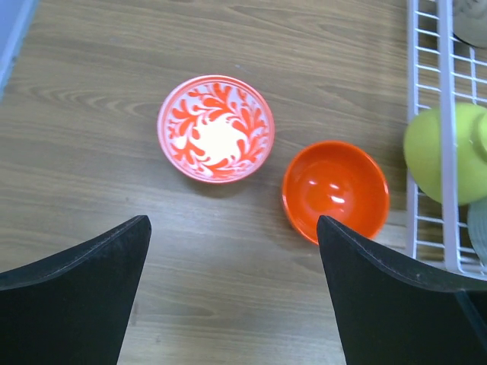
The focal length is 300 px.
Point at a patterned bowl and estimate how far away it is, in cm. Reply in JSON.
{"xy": [215, 122], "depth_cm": 33.8}
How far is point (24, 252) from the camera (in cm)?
30.1
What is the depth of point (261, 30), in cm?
39.3
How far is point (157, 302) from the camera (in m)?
0.307
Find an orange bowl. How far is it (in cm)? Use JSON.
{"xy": [333, 180], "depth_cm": 33.0}
